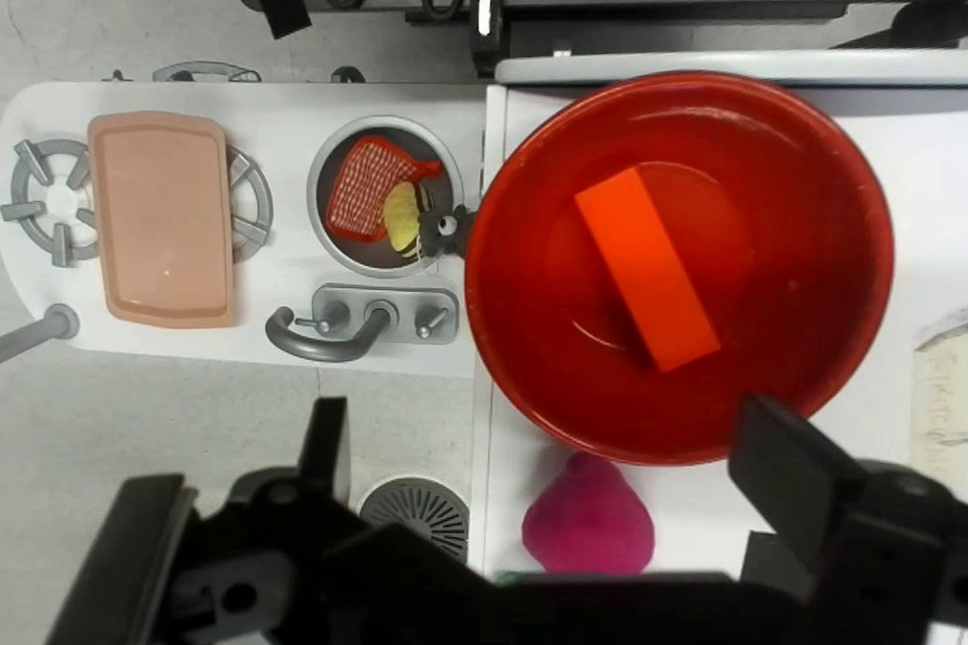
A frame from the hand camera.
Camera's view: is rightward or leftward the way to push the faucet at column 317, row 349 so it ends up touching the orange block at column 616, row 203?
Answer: rightward
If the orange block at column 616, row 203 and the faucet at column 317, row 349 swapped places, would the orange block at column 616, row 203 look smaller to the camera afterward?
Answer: yes
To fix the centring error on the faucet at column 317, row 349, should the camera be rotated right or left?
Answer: left
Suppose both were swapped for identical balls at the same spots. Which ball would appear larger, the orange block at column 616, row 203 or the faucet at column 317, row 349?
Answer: the orange block
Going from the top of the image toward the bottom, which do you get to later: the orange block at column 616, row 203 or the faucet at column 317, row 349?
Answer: the faucet
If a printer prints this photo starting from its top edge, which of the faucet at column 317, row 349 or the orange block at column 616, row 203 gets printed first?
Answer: the orange block
